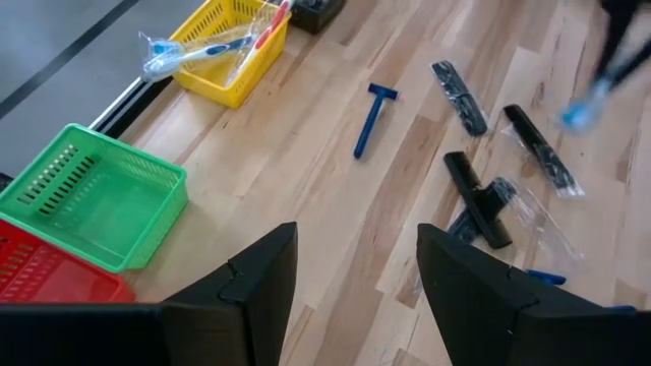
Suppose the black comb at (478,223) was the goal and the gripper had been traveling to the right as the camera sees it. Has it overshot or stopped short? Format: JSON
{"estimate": "stopped short"}
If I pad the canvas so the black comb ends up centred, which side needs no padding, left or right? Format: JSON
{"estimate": "left"}
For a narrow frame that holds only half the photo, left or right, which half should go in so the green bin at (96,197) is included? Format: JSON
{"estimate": "left"}
